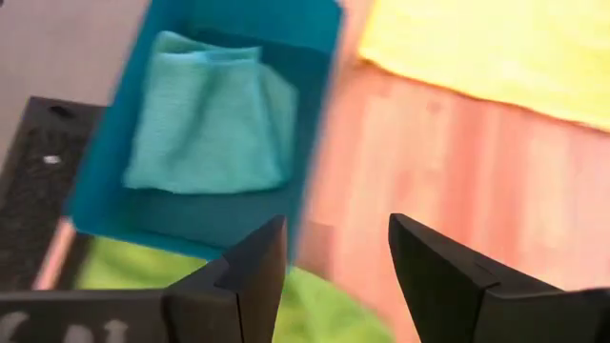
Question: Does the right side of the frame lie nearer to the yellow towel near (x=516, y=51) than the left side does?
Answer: Yes

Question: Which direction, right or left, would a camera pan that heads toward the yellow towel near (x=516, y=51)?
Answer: Right

